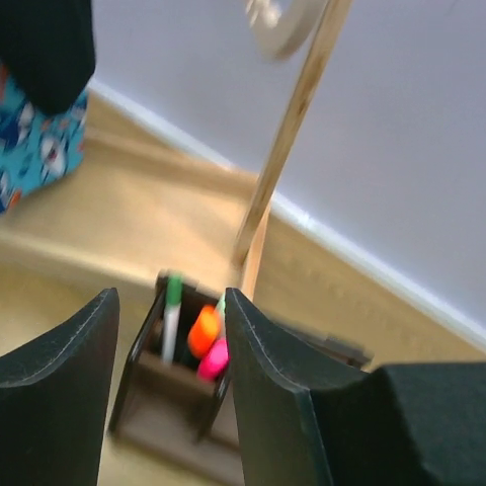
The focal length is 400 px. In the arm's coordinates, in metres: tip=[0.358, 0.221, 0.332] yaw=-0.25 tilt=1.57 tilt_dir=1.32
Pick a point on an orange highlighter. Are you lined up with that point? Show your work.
Orange highlighter: at (206, 328)
Going straight down, the gripper lands at: (138, 469)
Error right in the image ≈ 0.043 m
Error up in the image ≈ 0.073 m
Image right, in the arm's axes = (cos(yaw), sin(yaw)) = (cos(-0.25), sin(-0.25)) = (0.969, -0.247)
Image up, in the arm's axes = (-sin(yaw), cos(yaw)) = (0.247, 0.969)
Move = error right × image right + error up × image up = 0.043 × (0.969, -0.247) + 0.073 × (0.247, 0.969) = (0.060, 0.060) m
New position = tip + move = (0.358, 0.221) + (0.060, 0.060) = (0.418, 0.281) m
Length of the move = √(0.060² + 0.060²) = 0.085 m
Lined up (within 0.02 m)? 0.085 ≥ 0.02, so no
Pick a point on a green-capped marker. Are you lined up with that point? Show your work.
Green-capped marker: at (171, 304)
Going straight down, the gripper lands at: (138, 469)
Error right in the image ≈ 0.016 m
Error up in the image ≈ 0.104 m
Image right, in the arm's axes = (cos(yaw), sin(yaw)) = (cos(-0.25), sin(-0.25)) = (0.969, -0.247)
Image up, in the arm's axes = (-sin(yaw), cos(yaw)) = (0.247, 0.969)
Move = error right × image right + error up × image up = 0.016 × (0.969, -0.247) + 0.104 × (0.247, 0.969) = (0.041, 0.097) m
New position = tip + move = (0.358, 0.221) + (0.041, 0.097) = (0.399, 0.318) m
Length of the move = √(0.041² + 0.097²) = 0.105 m
Lined up (within 0.02 m)? 0.105 ≥ 0.02, so no
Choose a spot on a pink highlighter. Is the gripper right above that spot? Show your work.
Pink highlighter: at (215, 360)
Going straight down, the gripper lands at: (138, 469)
Error right in the image ≈ 0.049 m
Error up in the image ≈ 0.049 m
Image right, in the arm's axes = (cos(yaw), sin(yaw)) = (cos(-0.25), sin(-0.25)) = (0.969, -0.247)
Image up, in the arm's axes = (-sin(yaw), cos(yaw)) = (0.247, 0.969)
Move = error right × image right + error up × image up = 0.049 × (0.969, -0.247) + 0.049 × (0.247, 0.969) = (0.060, 0.035) m
New position = tip + move = (0.358, 0.221) + (0.060, 0.035) = (0.418, 0.256) m
Length of the move = √(0.060² + 0.035²) = 0.069 m
Lined up (within 0.02 m)? 0.069 ≥ 0.02, so no
